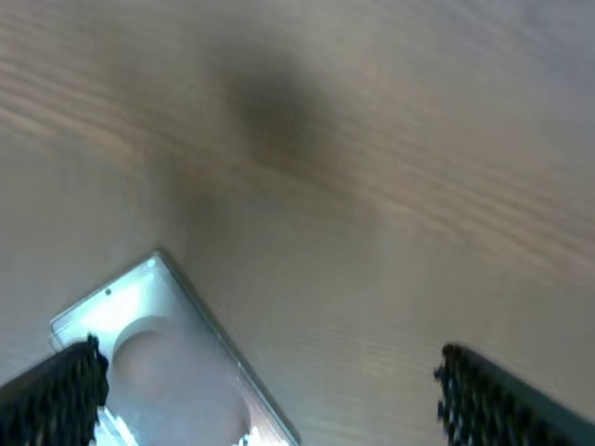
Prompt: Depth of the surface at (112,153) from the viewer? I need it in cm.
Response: 26.5

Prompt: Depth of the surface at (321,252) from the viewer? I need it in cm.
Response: 29.2

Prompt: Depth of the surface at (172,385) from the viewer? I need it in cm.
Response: 24.8

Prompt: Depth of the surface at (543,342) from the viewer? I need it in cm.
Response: 32.8

